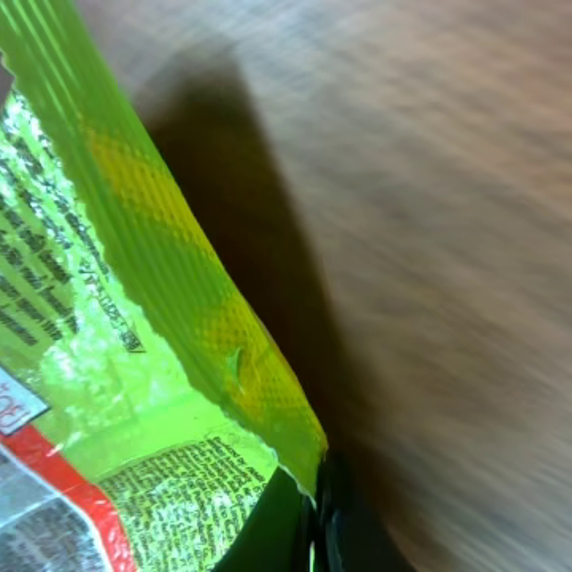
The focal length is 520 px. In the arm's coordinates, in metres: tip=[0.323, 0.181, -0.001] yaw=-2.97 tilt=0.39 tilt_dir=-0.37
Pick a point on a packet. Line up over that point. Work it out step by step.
Packet: at (64, 418)
Going straight down, the gripper lands at: (334, 442)
Error right in the image: about -0.065 m
Error up in the image: about -0.003 m
Image right, in the arm's axes = (cos(yaw), sin(yaw)) = (cos(-2.97), sin(-2.97)) = (-0.985, -0.171)
Image up, in the arm's axes = (-sin(yaw), cos(yaw)) = (0.171, -0.985)
Move = error right * image right + error up * image up = -0.065 * (-0.985, -0.171) + (-0.003) * (0.171, -0.985) = (0.064, 0.014) m
Target = tip + move = (0.323, 0.181) + (0.064, 0.014) = (0.387, 0.195) m
Distance to move = sqrt(0.064^2 + 0.014^2) = 0.066 m
Lined up to begin with (within 0.02 m)? 0.066 >= 0.02, so no
